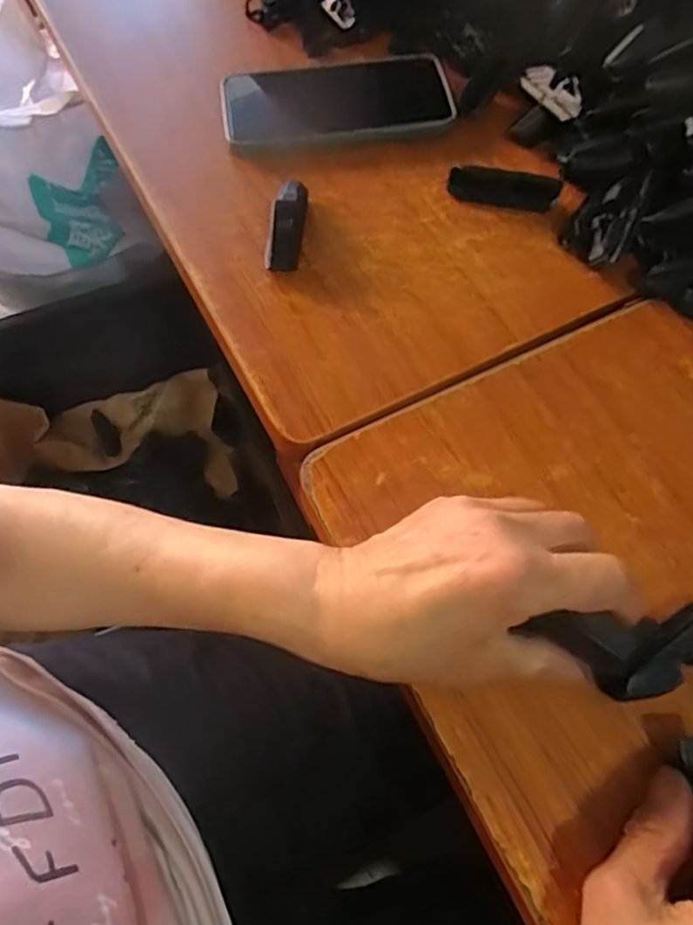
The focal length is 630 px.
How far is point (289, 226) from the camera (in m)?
0.40
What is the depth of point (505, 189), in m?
0.42
